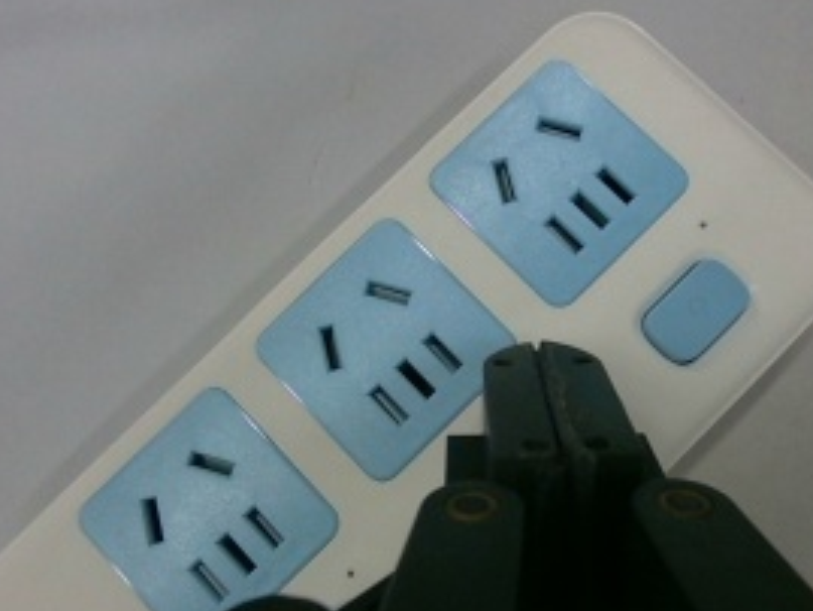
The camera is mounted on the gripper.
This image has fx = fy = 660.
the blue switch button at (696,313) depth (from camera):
111 millimeters
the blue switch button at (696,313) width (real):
12 millimeters
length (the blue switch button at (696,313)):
18 millimeters
